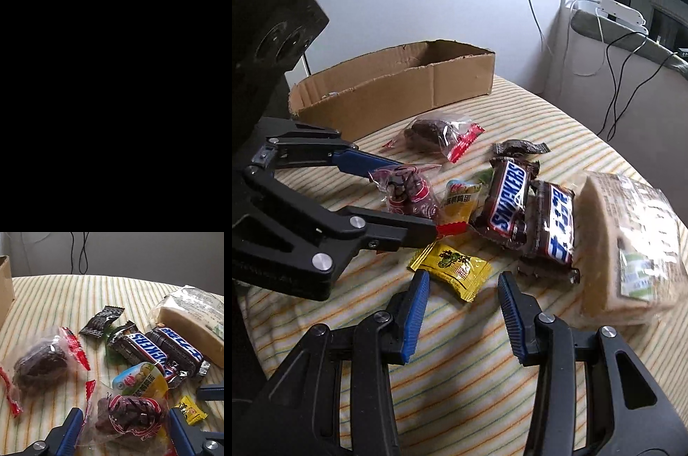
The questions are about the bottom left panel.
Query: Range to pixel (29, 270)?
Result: 533 millimeters
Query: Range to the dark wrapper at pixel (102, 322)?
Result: 178 millimeters
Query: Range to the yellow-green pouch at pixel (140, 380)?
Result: 131 millimeters
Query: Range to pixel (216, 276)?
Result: 596 millimeters
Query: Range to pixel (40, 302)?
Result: 212 millimeters
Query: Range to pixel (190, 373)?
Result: 153 millimeters
